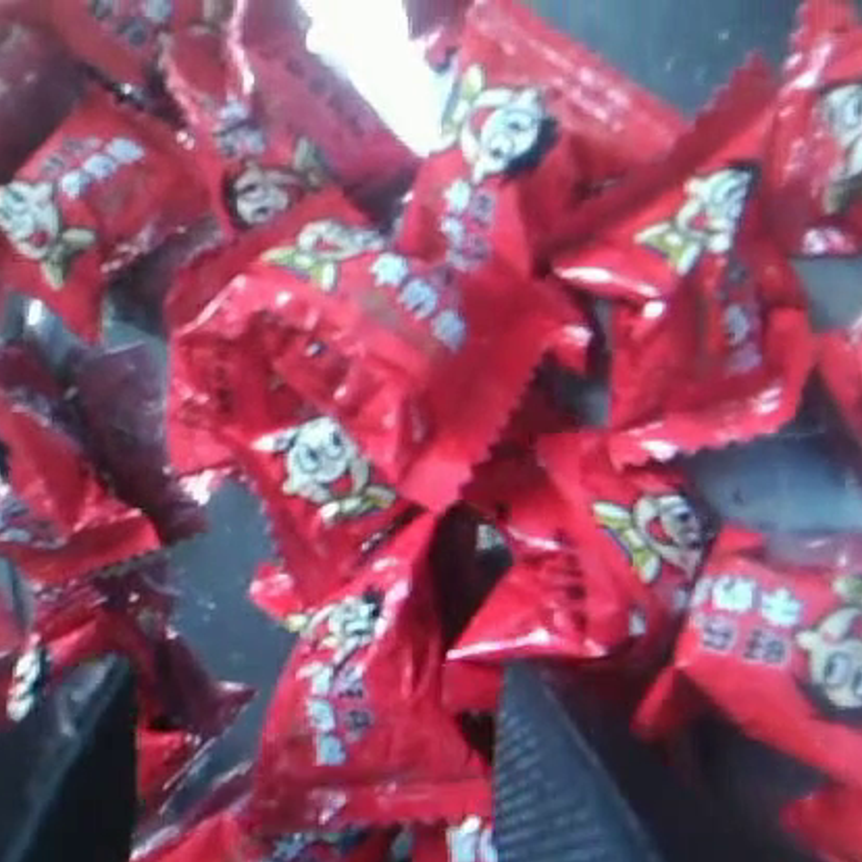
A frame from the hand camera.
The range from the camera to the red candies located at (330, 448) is 13.0 centimetres.
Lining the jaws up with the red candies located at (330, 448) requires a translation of 0.1 centimetres to the right and 2.7 centimetres up.
